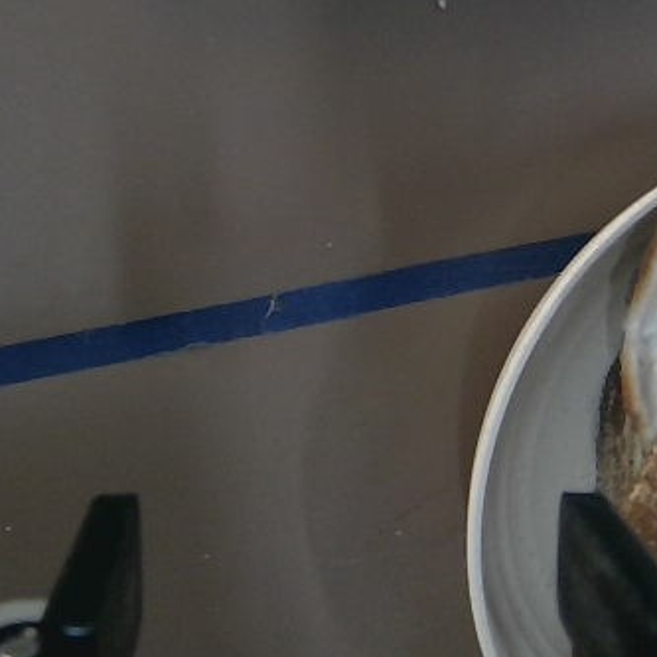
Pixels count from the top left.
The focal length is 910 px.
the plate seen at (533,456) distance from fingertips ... 9.3 cm
